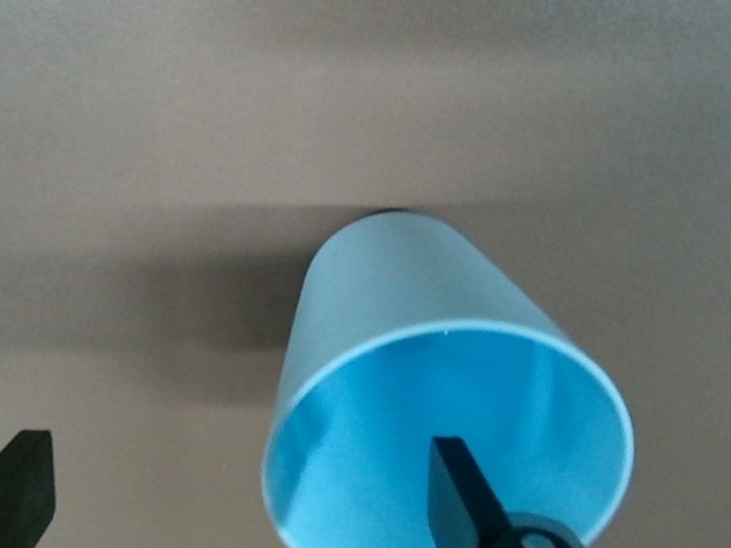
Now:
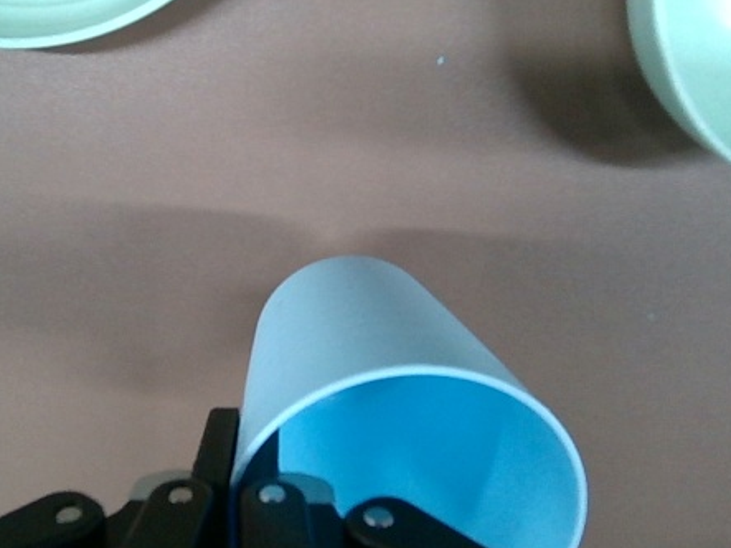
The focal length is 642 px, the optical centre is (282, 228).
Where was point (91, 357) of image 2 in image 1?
[85, 254]
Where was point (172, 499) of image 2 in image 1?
on the gripper
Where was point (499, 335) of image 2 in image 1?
[616, 172]
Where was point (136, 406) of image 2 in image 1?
[150, 311]
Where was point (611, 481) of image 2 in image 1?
out of view
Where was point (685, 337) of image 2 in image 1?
out of view
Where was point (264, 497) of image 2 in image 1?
on the gripper
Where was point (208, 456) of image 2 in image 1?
on the gripper
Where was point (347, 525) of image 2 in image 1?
on the gripper
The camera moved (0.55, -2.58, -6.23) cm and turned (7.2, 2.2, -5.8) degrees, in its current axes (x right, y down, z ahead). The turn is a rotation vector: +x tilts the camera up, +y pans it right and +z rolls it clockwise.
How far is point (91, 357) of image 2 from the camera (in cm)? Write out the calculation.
In image 1: (85, 254)
Lens distortion: small
With the camera's turn undone = (85, 254) rotated by (-7.2, -2.2, 5.8) degrees = (50, 314)
Disparity in y = 314 - 357 = -43 px
Pixels from centre = 314 - 228 = 86 px
Depth = (focal length × move down - pixels from centre × move ahead) / disparity = (642 × (-2.58) - 86 × (-6.23)) / (-43) = (-1656.36 - (-535.78)) / (-43) = -1120.58 / (-43) = 26.1 cm
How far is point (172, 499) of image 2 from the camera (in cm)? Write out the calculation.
In image 1: it moves with the camera, so can't triangulate
Estimated depth ≈ 11.7 cm
